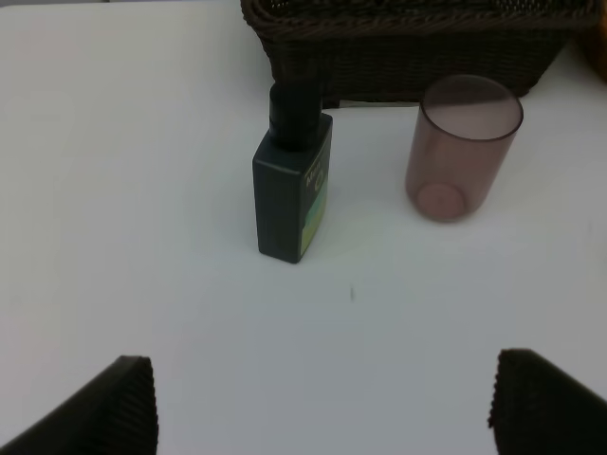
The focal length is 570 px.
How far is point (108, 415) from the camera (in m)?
0.098
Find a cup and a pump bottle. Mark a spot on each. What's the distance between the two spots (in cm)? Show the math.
Cup: at (462, 148), depth ≈ 37.8 cm
Pump bottle: at (293, 193), depth ≈ 35.4 cm
Offset across the image ≈ 11.4 cm
Depth offset = 37.8 - 35.4 = 2.4 cm
Total distance = sqrt(offset across the image^2 + depth offset^2) = sqrt(11.4^2 + 2.4^2) = 11.6 cm
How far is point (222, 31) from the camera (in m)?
0.603
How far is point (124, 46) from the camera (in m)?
0.581
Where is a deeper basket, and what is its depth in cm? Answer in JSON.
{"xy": [397, 46], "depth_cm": 46.6}
